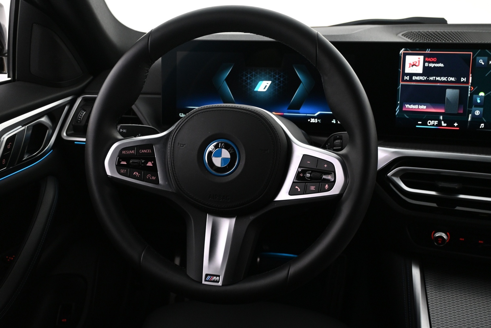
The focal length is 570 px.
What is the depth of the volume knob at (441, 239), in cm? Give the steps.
Edge pixels: (432, 237), (449, 237)
Actual size: about 2.5 cm
Size in pixels = 449 - 432 = 17 px
Depth = focal length * actual size / size in pixels = 570 * 2.5 / 17 = 83.8 cm
